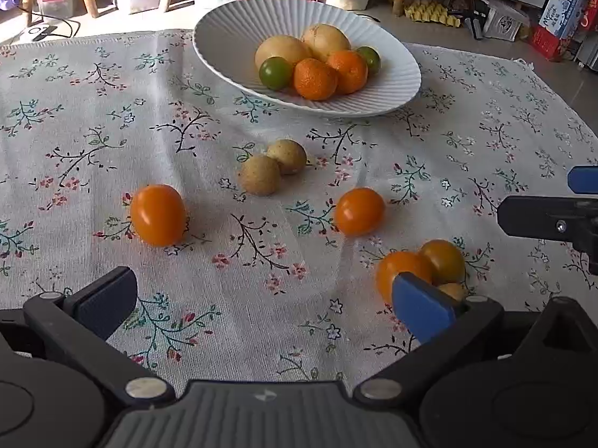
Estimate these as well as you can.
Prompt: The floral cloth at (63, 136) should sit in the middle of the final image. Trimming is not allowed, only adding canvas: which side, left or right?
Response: Left

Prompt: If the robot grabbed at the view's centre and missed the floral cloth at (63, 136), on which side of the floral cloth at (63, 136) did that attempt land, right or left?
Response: Right

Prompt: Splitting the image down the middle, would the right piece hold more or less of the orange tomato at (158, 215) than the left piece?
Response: Less

